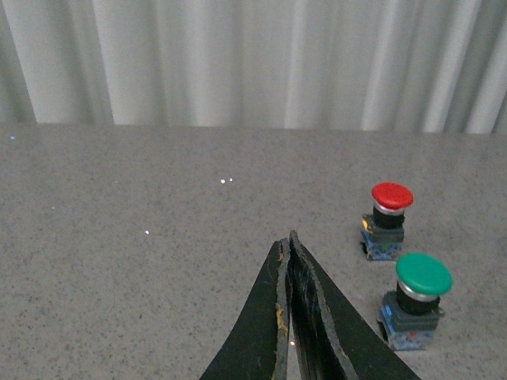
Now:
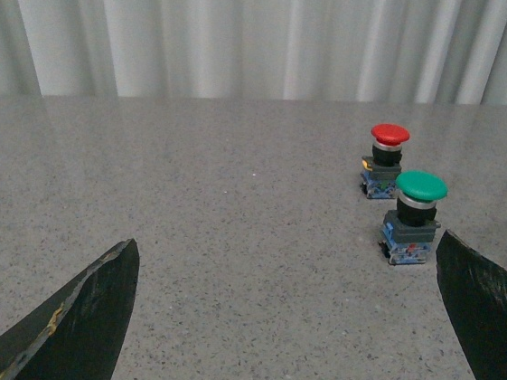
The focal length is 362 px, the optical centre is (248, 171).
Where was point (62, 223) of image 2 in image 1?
[44, 289]
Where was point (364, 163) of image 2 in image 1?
[364, 223]
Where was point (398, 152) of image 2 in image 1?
[400, 216]
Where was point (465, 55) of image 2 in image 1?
[476, 84]
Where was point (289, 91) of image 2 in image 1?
[291, 117]
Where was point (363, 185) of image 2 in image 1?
[363, 244]
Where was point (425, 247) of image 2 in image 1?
[427, 335]
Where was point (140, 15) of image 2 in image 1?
[136, 44]
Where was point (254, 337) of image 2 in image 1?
out of view
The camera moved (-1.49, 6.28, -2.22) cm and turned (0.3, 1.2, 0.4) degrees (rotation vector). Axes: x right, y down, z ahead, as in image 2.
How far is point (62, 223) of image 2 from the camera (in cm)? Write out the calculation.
In image 1: (44, 289)
Lens distortion: small
With the camera's turn undone = (44, 289) rotated by (-0.3, -1.2, -0.4) degrees = (34, 294)
Parallax in y = 294 - 223 = 71 px
Pixels from centre = 294 - 171 = 123 px
Depth = (focal length * move down - pixels from centre * move ahead) / parallax = (362 * 6.28 - 123 * (-2.22)) / 71 = (2273.36 - (-273.06)) / 71 = 2546.42 / 71 = 35.9 cm
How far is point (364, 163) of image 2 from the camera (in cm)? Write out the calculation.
In image 1: (364, 223)
Lens distortion: small
With the camera's turn undone = (364, 223) rotated by (-0.3, -1.2, -0.4) degrees = (356, 224)
Parallax in y = 224 - 163 = 61 px
Pixels from centre = 224 - 171 = 53 px
Depth = (focal length * move down - pixels from centre * move ahead) / parallax = (362 * 6.28 - 53 * (-2.22)) / 61 = (2273.36 - (-117.66)) / 61 = 2391.02 / 61 = 39.2 cm
